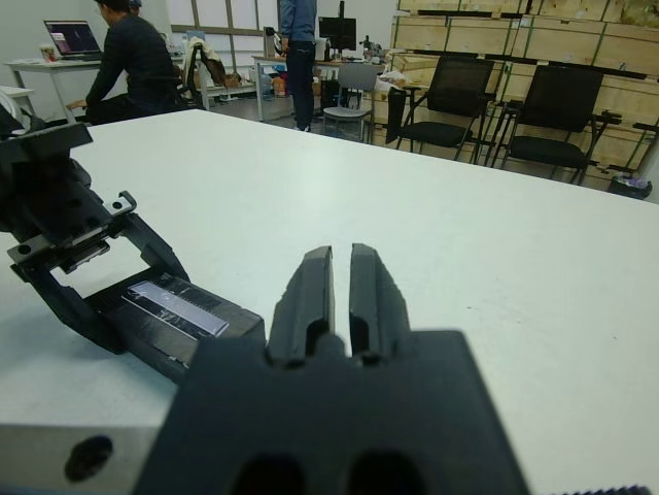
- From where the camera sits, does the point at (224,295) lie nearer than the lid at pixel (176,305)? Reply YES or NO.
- NO
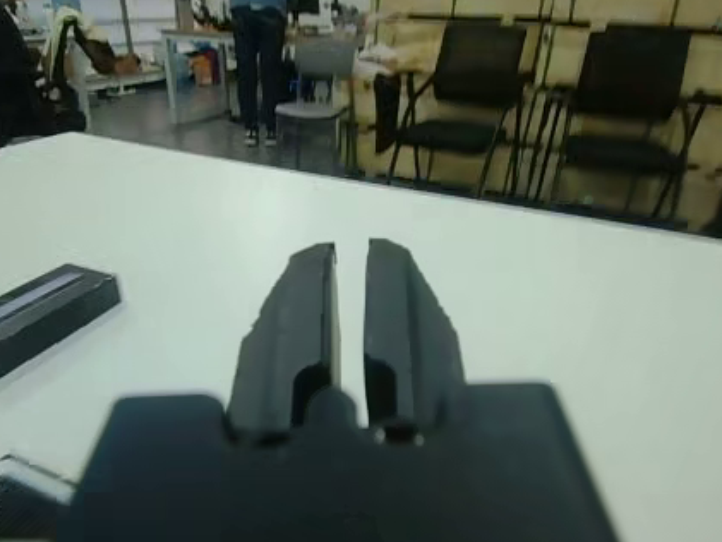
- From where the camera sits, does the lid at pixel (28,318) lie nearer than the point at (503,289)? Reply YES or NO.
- YES
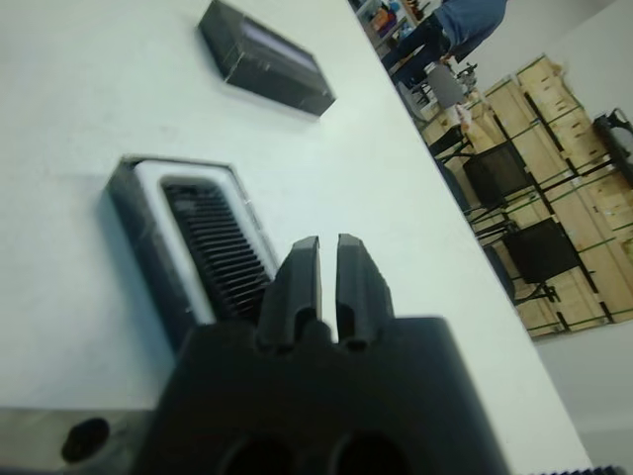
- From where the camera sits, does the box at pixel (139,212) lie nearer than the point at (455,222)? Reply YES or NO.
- YES
